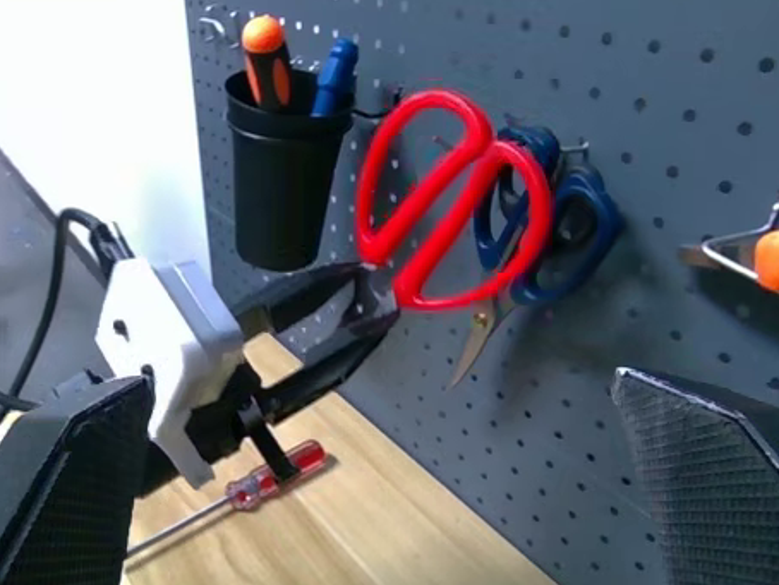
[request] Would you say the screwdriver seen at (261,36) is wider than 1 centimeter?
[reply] Yes.
